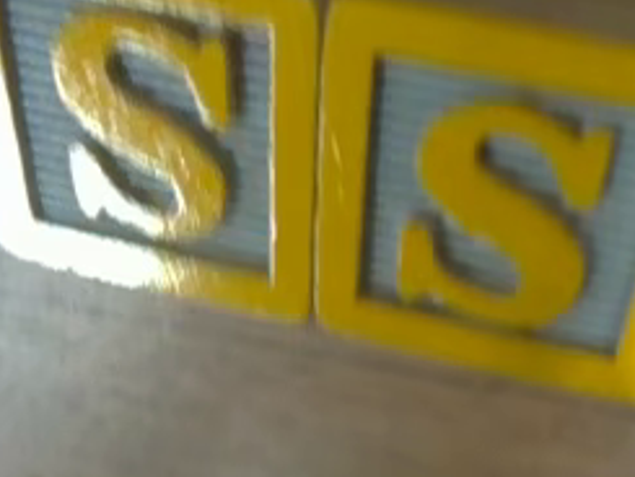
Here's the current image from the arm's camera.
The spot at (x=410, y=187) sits 6 cm from the camera.
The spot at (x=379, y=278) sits 7 cm from the camera.
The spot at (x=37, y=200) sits 8 cm from the camera.
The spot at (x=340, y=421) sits 12 cm from the camera.
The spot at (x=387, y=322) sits 7 cm from the camera.
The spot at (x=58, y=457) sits 15 cm from the camera.
